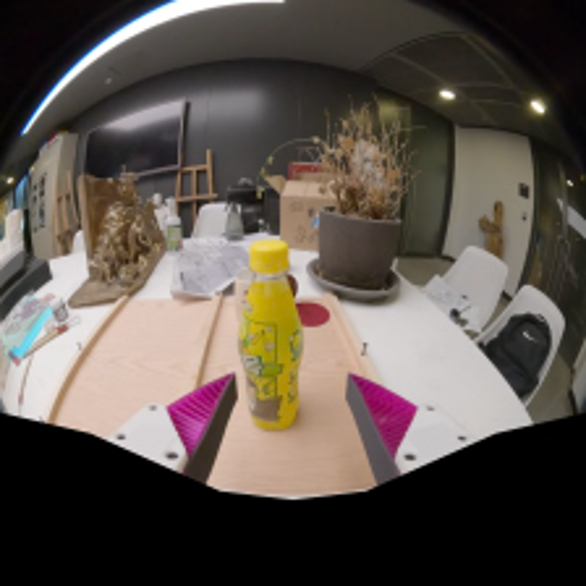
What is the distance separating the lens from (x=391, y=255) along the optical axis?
20.89 inches

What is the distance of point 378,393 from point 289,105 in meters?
2.814

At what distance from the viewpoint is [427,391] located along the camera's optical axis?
11.93 inches

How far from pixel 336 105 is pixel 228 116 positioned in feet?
4.109

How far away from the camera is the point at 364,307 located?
53.4 cm

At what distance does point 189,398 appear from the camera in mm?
115

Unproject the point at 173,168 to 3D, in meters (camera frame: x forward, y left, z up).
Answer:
(1.946, 1.286, 1.329)

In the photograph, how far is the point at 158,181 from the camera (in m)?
2.050

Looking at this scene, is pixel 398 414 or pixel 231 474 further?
pixel 231 474

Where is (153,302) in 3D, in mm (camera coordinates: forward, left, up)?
(505, 359, -25)

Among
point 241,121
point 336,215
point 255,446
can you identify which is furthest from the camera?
point 241,121

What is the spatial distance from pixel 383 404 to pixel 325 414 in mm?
190

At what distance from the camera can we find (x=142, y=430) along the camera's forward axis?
70 millimetres

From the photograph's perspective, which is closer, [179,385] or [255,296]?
[255,296]

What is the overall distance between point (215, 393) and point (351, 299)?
48.2cm

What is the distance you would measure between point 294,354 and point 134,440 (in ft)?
0.504

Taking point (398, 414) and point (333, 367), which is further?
point (333, 367)

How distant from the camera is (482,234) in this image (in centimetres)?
257.3

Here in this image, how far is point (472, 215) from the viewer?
2.712m

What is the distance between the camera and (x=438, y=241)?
3.351 m

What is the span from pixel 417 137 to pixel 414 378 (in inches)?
142.67

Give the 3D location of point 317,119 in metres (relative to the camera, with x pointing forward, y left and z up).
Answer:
(2.057, -0.280, 1.991)

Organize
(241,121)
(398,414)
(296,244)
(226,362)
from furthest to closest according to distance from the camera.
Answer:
(241,121)
(296,244)
(226,362)
(398,414)
